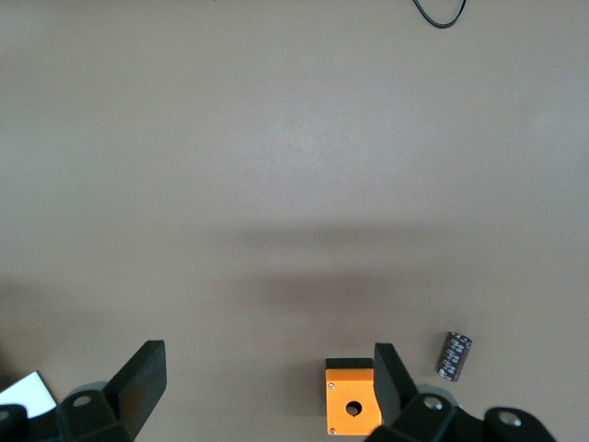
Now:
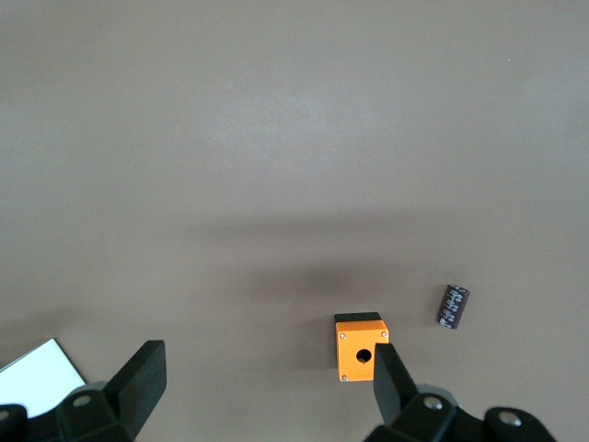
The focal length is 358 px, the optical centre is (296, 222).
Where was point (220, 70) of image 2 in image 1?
[213, 103]
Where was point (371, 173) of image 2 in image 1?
[367, 211]
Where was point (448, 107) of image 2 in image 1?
[451, 144]
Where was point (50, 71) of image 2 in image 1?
[46, 101]
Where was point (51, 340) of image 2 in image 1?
[34, 373]
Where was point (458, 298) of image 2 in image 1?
[459, 349]
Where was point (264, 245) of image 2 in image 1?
[254, 282]
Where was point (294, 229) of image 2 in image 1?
[285, 267]
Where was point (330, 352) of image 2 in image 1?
[321, 398]
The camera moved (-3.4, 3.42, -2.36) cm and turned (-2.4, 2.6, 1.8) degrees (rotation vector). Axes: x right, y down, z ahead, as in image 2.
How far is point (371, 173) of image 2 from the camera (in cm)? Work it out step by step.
Same point in image 1: (367, 211)
Lens distortion: small
With the camera's turn undone = (367, 211) rotated by (2.4, -2.6, -1.8) degrees = (350, 194)
Disparity in x = 350 - 371 = -21 px
Pixels from centre = 350 - 296 = 54 px
Depth = (focal length * move right - pixels from centre * move ahead) / disparity = (358 * (-3.4) - 54 * (-2.36)) / (-21) = (-1217.2 - (-127.44)) / (-21) = -1089.76 / (-21) = 51.9 cm
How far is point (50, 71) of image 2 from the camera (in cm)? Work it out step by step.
Same point in image 1: (46, 101)
Lens distortion: small
With the camera's turn undone = (46, 101) rotated by (2.4, -2.6, -1.8) degrees = (13, 88)
Disparity in x = 13 - 50 = -37 px
Pixels from centre = 13 - 296 = -283 px
Depth = (focal length * move right - pixels from centre * move ahead) / disparity = (358 * (-3.4) - (-283) * (-2.36)) / (-37) = (-1217.2 - 667.88) / (-37) = -1885.08 / (-37) = 50.9 cm
